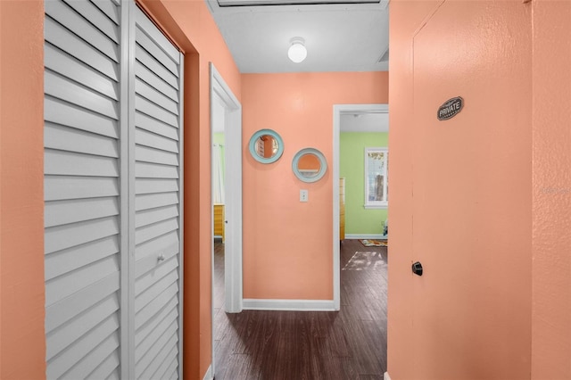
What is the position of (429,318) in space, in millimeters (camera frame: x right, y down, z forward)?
(623, 557, 1169)

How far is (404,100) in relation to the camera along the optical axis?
55.7 inches

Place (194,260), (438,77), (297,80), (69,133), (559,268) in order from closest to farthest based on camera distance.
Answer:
(559,268) → (69,133) → (438,77) → (194,260) → (297,80)

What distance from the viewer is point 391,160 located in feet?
5.32

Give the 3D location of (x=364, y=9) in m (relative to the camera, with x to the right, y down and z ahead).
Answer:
(0.50, -1.14, 1.70)

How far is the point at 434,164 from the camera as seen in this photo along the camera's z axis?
3.69ft

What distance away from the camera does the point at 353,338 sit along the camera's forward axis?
87.4 inches

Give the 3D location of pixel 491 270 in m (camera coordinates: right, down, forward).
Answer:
(0.62, 0.24, 0.82)

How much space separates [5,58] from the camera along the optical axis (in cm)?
47

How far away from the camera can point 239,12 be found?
1749mm

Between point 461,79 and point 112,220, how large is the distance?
130 cm

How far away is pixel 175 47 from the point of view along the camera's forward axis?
141 centimetres

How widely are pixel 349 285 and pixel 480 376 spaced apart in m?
2.59

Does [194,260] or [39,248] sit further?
[194,260]

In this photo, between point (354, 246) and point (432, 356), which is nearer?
point (432, 356)

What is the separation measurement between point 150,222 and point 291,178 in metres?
1.71

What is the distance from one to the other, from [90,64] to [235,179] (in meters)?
1.92

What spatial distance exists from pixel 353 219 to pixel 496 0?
5.73m

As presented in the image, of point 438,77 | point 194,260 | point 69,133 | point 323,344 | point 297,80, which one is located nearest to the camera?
point 69,133

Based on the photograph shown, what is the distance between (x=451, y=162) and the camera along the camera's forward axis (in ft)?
3.32

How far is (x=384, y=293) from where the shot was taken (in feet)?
10.3

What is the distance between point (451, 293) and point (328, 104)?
209cm

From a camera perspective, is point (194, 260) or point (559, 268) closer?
point (559, 268)
